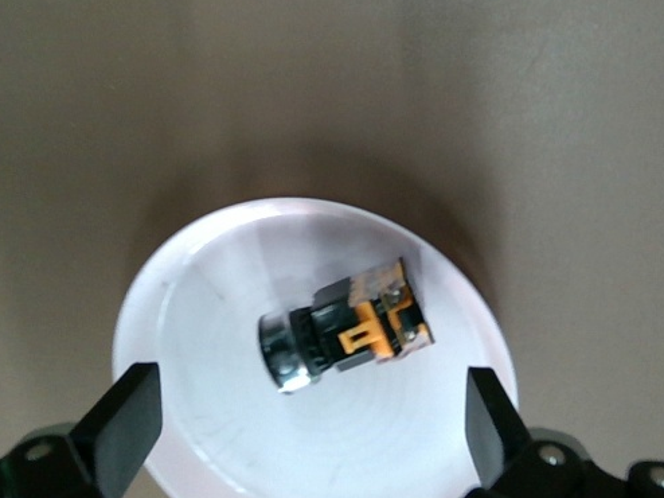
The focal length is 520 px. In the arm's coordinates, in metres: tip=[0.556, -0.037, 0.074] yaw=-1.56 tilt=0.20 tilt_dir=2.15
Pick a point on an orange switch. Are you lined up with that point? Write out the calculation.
Orange switch: pixel (348, 337)
Spot straight below the gripper: (342, 317)
Error right in the image ≈ 0.004 m
Error up in the image ≈ -0.006 m
Image right, in the arm's axes = (cos(yaw), sin(yaw)) = (cos(-1.56), sin(-1.56)) = (0.011, -1.000)
Image up, in the arm's axes = (-sin(yaw), cos(yaw)) = (1.000, 0.011)
Move = error right · image right + error up · image up = 0.004 · (0.011, -1.000) + (-0.006) · (1.000, 0.011) = (-0.006, -0.004) m
Target = tip + move = (0.556, -0.037) + (-0.006, -0.004) = (0.550, -0.041) m
Length of the move = √((-0.006)² + (-0.004)²) = 0.007 m
Lined up (within 0.02 m)? 0.007 < 0.02, so yes
